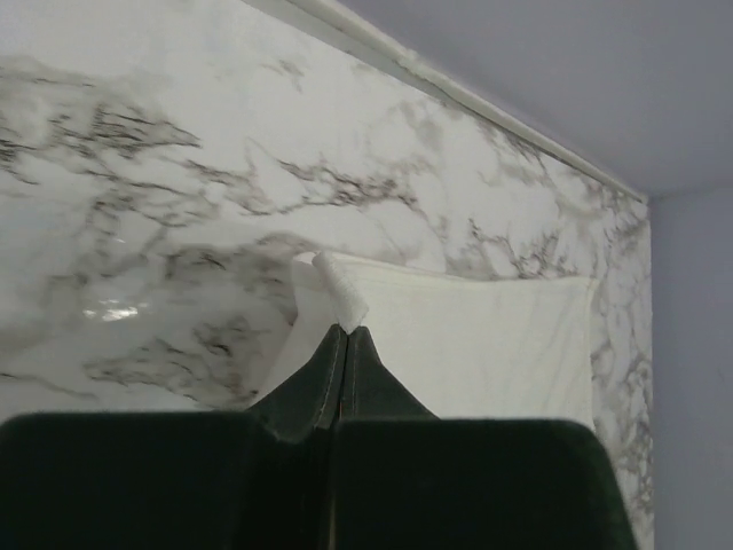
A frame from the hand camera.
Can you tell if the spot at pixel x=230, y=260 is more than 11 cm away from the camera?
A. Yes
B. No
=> A
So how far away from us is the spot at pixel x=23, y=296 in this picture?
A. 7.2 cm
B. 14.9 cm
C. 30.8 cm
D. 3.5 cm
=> B
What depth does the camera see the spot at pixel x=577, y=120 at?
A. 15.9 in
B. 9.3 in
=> A
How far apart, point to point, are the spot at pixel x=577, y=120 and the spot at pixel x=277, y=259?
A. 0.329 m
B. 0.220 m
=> A
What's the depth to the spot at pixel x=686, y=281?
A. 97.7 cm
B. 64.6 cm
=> B
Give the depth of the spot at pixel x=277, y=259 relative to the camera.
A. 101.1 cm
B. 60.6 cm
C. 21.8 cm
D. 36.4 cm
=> C
